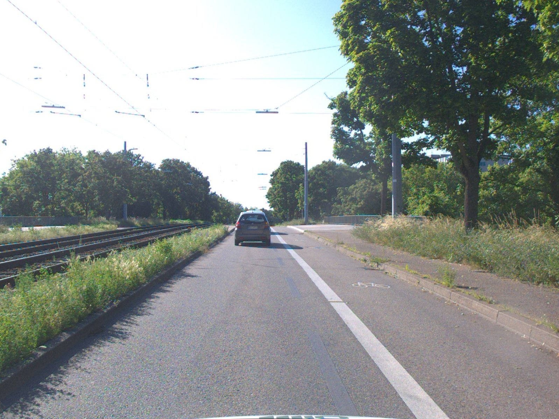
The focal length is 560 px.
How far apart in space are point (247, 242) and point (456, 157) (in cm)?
1119

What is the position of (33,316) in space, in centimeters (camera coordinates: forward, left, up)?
(592, 259, -108)

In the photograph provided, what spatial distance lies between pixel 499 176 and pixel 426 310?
685 inches

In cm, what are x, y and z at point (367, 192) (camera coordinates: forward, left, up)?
(6851, -1064, 193)

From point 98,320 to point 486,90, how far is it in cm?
1383

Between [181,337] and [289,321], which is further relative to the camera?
[289,321]

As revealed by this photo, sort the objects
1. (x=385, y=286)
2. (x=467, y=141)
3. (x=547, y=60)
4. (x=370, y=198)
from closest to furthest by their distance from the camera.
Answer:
(x=547, y=60), (x=385, y=286), (x=467, y=141), (x=370, y=198)

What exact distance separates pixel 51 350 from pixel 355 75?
13545 millimetres

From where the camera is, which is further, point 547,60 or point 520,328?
point 547,60

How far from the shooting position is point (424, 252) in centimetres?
1765

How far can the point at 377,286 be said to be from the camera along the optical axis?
38.7ft

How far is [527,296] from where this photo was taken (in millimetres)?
9207

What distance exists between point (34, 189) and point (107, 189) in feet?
38.6

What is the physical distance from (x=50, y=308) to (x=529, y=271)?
8.74m

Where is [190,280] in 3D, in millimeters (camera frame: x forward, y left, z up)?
(12505, 1979, -1499)

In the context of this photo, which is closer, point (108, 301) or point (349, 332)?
point (349, 332)

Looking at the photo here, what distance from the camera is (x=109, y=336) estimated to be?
22.9 ft

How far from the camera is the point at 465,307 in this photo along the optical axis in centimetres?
940

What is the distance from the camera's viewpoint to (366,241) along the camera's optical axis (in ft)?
87.5

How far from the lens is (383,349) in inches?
251

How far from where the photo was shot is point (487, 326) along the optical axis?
779cm

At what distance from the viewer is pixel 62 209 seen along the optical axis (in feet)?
244

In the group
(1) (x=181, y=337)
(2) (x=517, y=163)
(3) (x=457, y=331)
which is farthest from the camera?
(2) (x=517, y=163)
